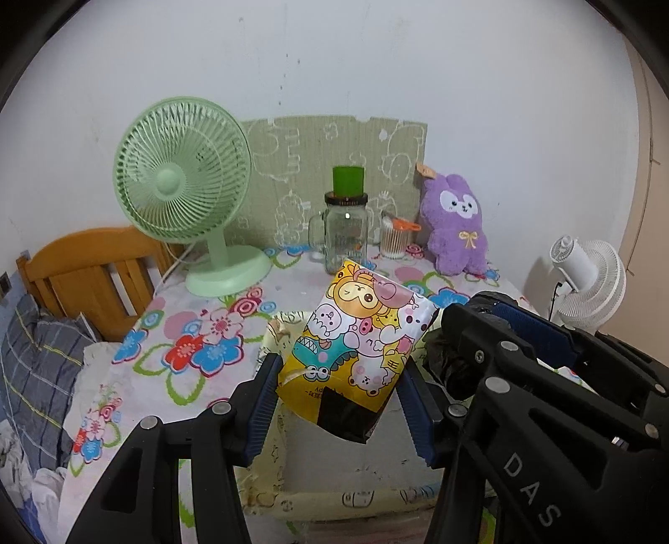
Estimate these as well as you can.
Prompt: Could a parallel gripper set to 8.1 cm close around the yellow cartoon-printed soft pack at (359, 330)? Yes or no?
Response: Yes.

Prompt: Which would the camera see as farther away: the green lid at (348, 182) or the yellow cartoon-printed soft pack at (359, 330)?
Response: The green lid.

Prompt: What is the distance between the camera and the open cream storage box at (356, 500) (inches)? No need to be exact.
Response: 4 in.

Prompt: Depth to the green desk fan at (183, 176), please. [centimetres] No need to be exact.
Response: 25 cm.

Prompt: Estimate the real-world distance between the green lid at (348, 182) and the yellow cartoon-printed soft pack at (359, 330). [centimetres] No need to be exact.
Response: 33 cm.

